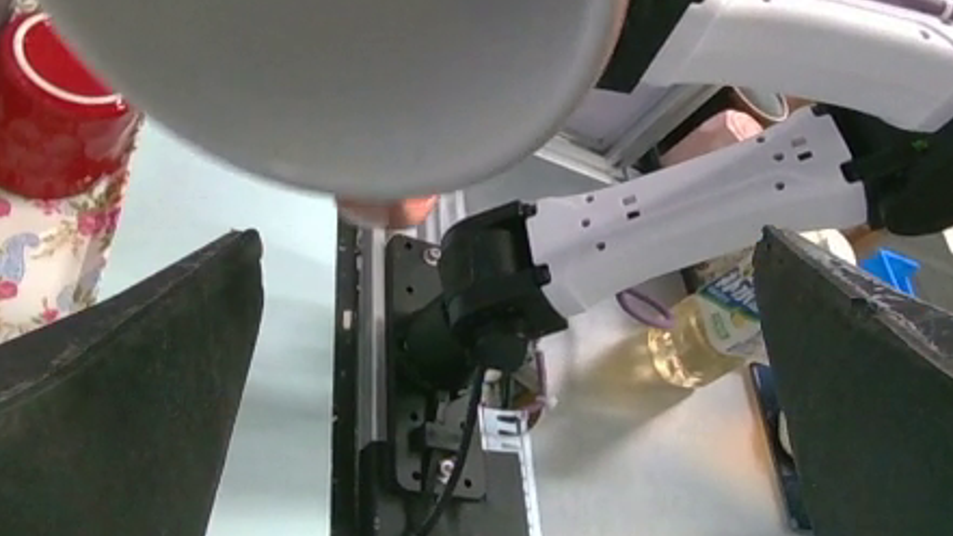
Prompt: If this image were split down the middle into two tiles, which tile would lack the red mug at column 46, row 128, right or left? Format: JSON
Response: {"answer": "right"}

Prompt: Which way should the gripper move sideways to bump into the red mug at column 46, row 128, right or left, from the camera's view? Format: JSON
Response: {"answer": "left"}

